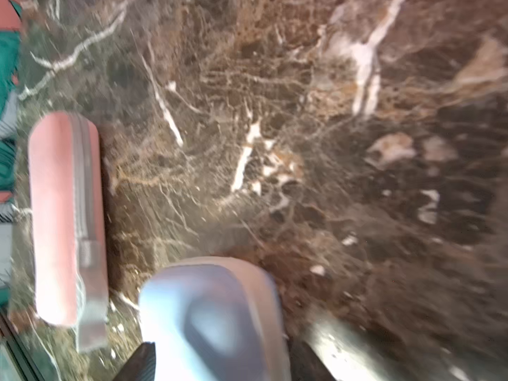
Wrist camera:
The shut pink sleeve at column 55, row 216 is approximately 3 inches in width.
The shut pink sleeve at column 55, row 216 lies at roughly 8 inches from the camera.
Measured point to point, the blue sleeve at column 216, row 319 and the shut pink sleeve at column 55, row 216 are 7 inches apart.
From the viewpoint of this photo, the blue sleeve at column 216, row 319 is 4 inches away.
